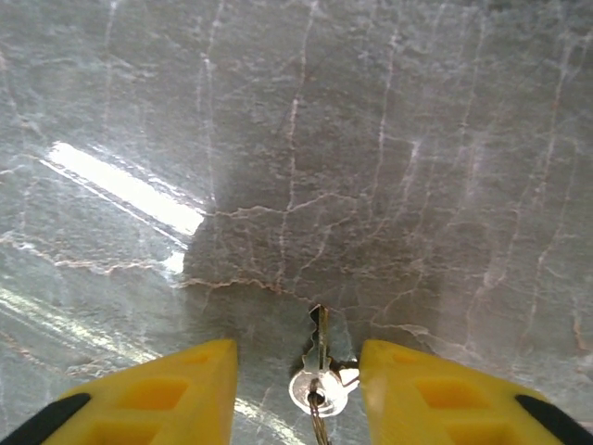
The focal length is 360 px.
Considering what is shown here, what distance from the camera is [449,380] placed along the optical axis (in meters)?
0.071

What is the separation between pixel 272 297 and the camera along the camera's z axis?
0.089m

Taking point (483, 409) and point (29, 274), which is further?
point (29, 274)

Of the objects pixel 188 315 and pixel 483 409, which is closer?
pixel 483 409

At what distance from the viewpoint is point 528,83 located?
71mm

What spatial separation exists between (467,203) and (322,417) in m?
0.069

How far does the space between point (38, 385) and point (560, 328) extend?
14.0cm

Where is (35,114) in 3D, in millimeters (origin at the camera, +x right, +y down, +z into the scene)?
(-57, -23, 78)

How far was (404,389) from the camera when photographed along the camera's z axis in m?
0.066

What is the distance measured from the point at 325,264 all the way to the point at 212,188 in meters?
0.031

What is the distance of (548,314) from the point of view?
0.087 metres

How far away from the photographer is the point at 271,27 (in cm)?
7.0

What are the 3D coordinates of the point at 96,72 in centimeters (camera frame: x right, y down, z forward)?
(-4.2, -3.1, 7.5)

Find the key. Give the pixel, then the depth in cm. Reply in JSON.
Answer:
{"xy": [319, 389], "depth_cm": 9.6}

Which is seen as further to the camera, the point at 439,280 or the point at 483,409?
the point at 439,280

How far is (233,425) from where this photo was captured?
0.102 m

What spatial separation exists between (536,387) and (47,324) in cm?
12.9

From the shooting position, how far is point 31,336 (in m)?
0.096
